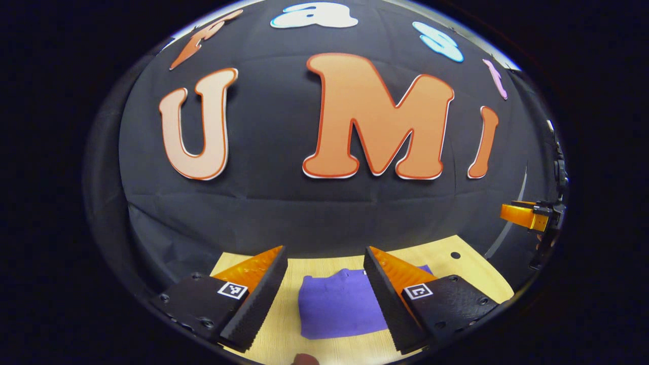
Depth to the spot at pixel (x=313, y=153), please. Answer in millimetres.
323 mm.
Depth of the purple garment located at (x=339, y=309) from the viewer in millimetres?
343 mm.
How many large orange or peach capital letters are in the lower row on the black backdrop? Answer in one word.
Three
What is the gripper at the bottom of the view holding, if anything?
It doesn't appear to be holding anything, as its two fingers are open and apart.
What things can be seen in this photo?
There are cut-out letters on a black backdrop, a light wooden table, a purple cloth, and black and orange gripper fingers.
